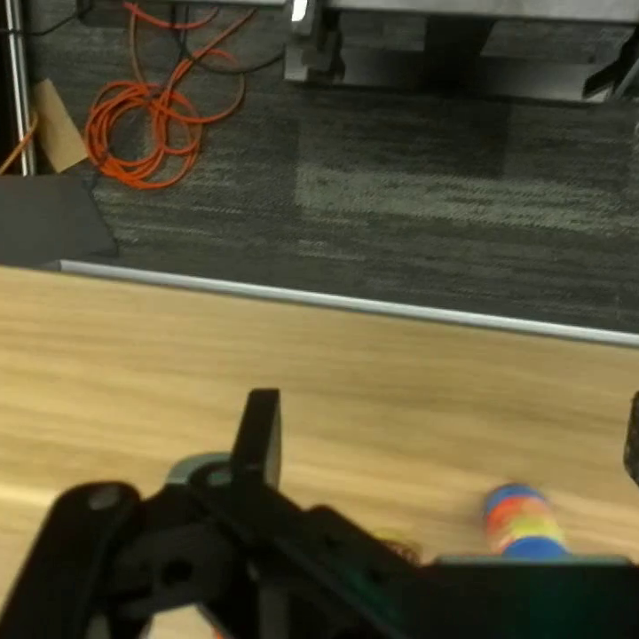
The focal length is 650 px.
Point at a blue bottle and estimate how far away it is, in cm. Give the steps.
Position in the image: (522, 519)
Edges: (487, 541), (553, 512)
Apparent size = sqrt((553 - 487)**2 + (541 - 512)**2) = 72 px
Actual size ~ 3.3 cm
Distance from the camera = focal length * actual size / apparent size = 650 * 3.3 / 72 = 29.8 cm
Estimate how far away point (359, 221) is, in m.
1.415
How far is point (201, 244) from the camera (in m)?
1.474
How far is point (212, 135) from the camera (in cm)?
142.5
